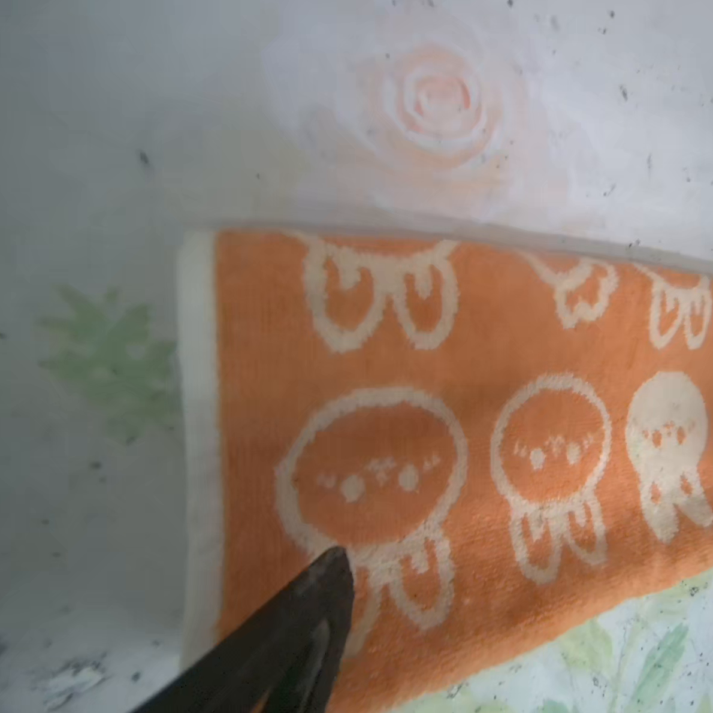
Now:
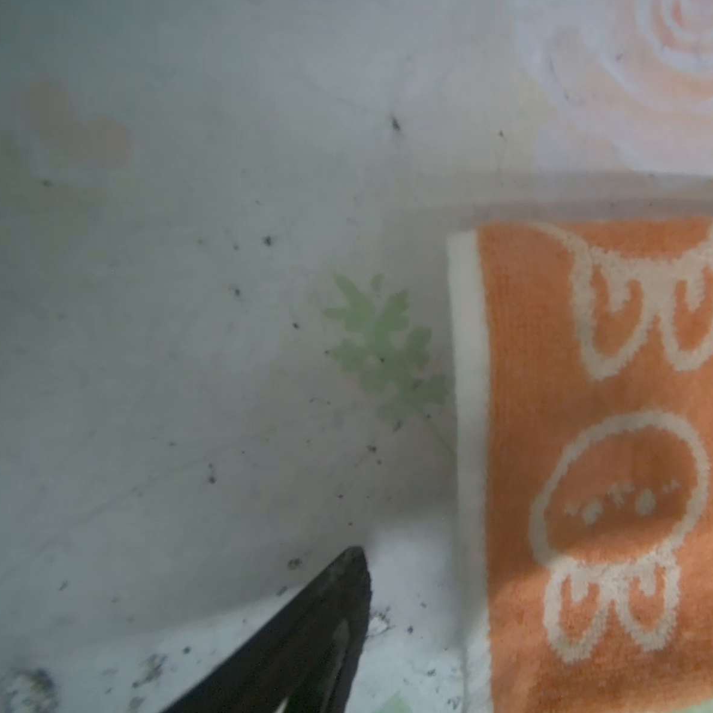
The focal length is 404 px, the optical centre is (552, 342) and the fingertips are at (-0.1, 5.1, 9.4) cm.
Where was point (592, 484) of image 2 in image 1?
[348, 457]
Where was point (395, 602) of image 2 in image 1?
[115, 646]
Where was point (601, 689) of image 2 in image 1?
[373, 681]
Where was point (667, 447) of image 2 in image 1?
[424, 424]
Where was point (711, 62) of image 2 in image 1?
[450, 145]
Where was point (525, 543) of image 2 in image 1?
[272, 512]
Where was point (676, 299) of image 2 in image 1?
[406, 287]
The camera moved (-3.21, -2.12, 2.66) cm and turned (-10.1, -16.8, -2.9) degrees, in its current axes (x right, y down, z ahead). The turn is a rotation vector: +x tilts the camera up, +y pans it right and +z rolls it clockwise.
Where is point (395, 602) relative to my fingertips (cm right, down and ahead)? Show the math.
In image 1: (115, 646)
Lens distortion: small
Corrected for the turn = (115, 646) rotated by (10.1, 16.8, 2.9) degrees = (330, 486)
Disparity in y = 486 - 602 = -116 px
Pixels from centre = 486 - 342 = 144 px
Depth = (focal length * move down - pixels from centre * move ahead) / disparity = (404 * (-2.12) - 144 * 2.66) / (-116) = (-856.48 - 383.04) / (-116) = -1239.52 / (-116) = 10.7 cm
Right of the camera ~ -4.2 cm
Down from the camera ~ 6.5 cm
Offset = (right, down, depth) - fingertips = (-4.2, 6.5, 10.7) - (-0.1, 5.1, 9.4) = (-4.1, 1.4, 1.3) cm
Would closing now pinch that exact spot? no
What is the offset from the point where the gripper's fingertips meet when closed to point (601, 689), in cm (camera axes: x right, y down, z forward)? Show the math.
In image 1: (373, 681)
Lens distortion: small
Corrected for the turn = (373, 681) rotated by (10.1, 16.8, 2.9) degrees = (502, 550)
Disparity in y = 550 - 689 = -139 px
Pixels from centre = 550 - 342 = 208 px
Depth = (focal length * move down - pixels from centre * move ahead) / disparity = (404 * (-2.12) - 208 * 2.66) / (-139) = (-856.48 - 553.28) / (-139) = -1409.76 / (-139) = 10.1 cm
Right of the camera ~ 1.2 cm
Down from the camera ~ 8.1 cm
Offset = (right, down, depth) - fingertips = (1.2, 8.1, 10.1) - (-0.1, 5.1, 9.4) = (1.3, 3.0, 0.7) cm
Would closing now pinch that exact spot? no
